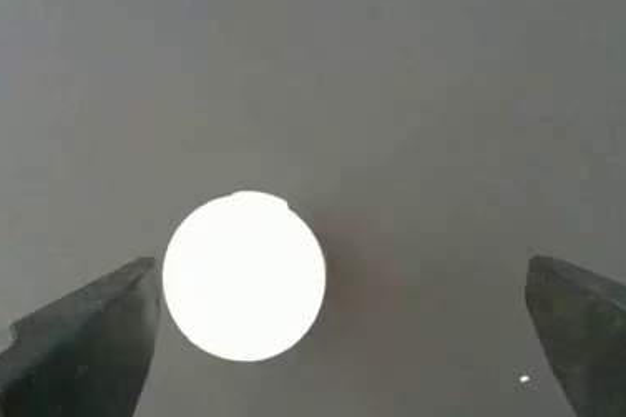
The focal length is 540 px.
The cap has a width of 4.8 cm.
